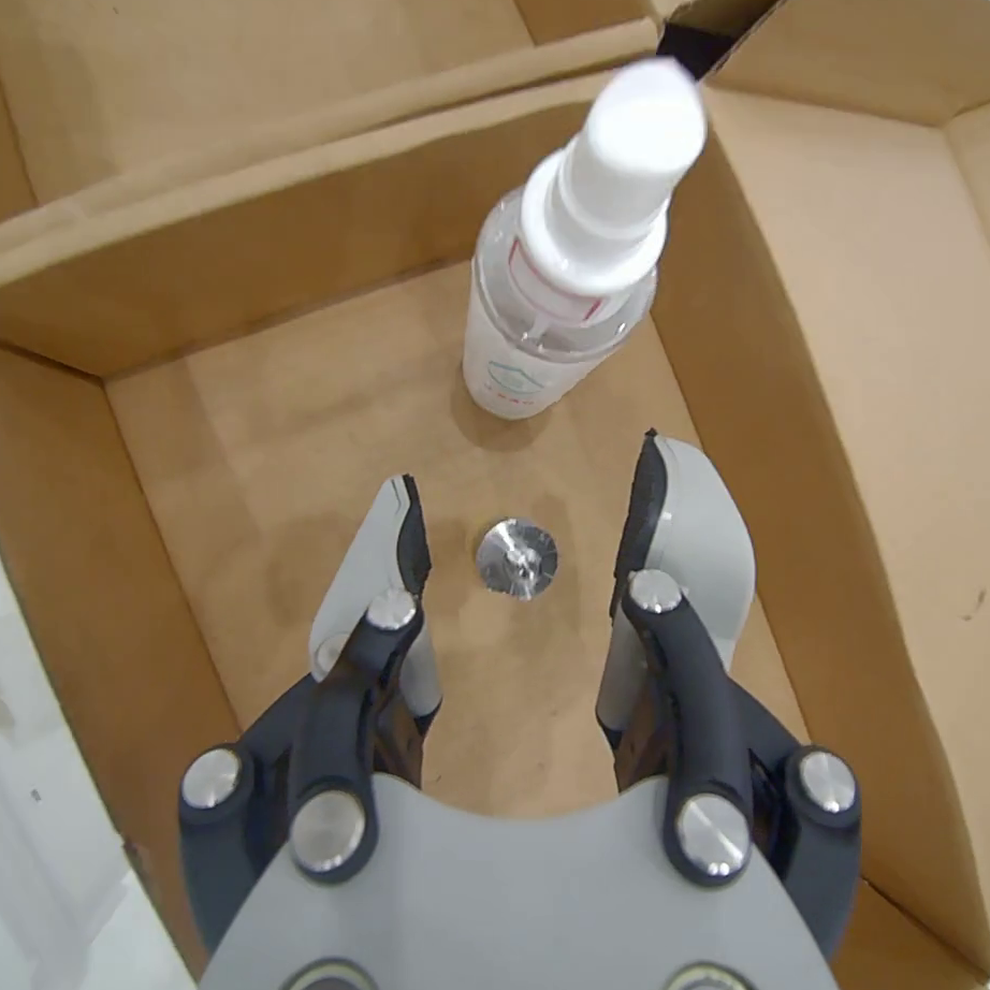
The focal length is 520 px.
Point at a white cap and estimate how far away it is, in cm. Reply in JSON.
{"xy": [597, 202], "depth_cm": 7.3}
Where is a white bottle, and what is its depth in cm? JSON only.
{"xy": [564, 268], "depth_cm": 8.7}
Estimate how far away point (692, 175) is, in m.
0.160
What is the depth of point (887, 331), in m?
0.172
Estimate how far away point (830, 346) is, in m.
0.152
